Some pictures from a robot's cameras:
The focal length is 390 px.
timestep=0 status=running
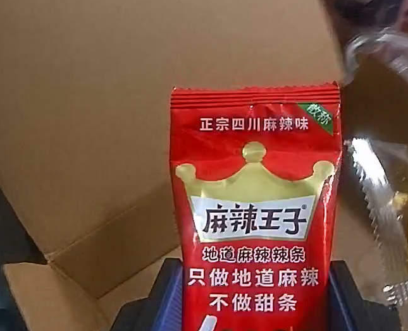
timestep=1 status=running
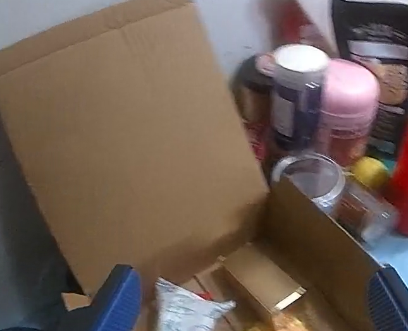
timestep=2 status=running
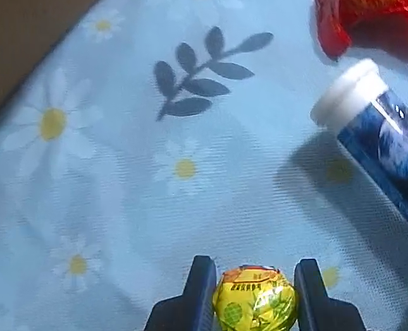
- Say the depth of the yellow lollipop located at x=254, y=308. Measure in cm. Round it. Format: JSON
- {"result_cm": 10}
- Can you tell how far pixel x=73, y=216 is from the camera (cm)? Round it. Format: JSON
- {"result_cm": 16}
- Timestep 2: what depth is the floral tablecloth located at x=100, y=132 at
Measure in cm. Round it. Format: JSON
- {"result_cm": 17}
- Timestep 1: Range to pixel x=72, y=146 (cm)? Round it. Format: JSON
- {"result_cm": 35}
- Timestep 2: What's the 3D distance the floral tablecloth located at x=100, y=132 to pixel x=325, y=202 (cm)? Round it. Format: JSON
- {"result_cm": 10}
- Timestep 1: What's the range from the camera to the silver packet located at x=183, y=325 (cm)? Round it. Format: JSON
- {"result_cm": 35}
